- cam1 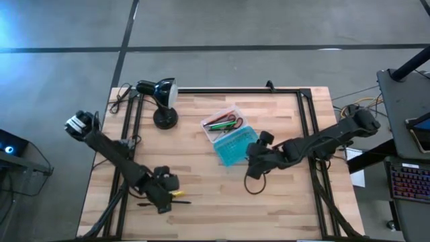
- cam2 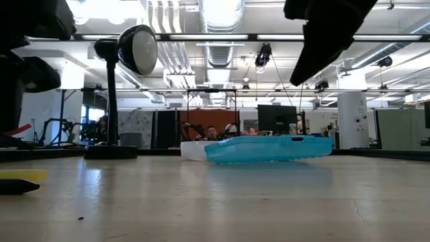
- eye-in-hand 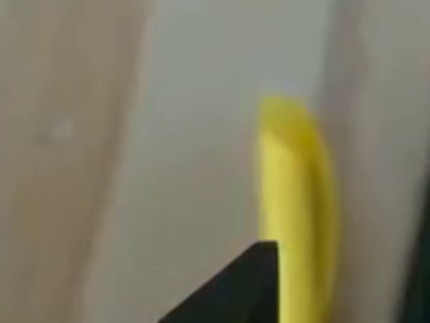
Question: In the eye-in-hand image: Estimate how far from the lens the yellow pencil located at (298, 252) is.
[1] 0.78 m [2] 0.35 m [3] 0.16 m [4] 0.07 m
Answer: [3] 0.16 m

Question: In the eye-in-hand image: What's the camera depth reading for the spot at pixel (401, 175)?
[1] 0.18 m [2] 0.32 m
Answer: [1] 0.18 m

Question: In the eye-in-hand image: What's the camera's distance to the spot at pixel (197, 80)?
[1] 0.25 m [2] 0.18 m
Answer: [2] 0.18 m

